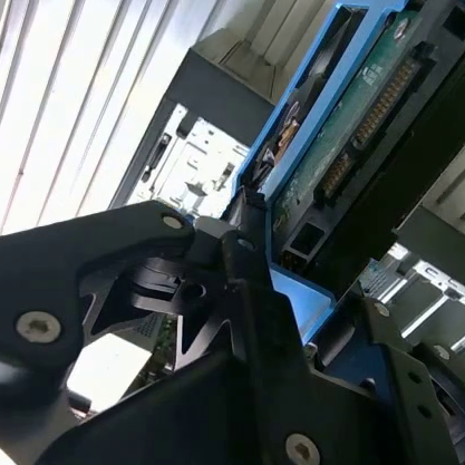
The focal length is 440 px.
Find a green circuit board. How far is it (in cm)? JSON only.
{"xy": [367, 99], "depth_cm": 11.7}
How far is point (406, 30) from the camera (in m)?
0.11
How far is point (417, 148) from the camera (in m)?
0.11
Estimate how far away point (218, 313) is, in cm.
9.8
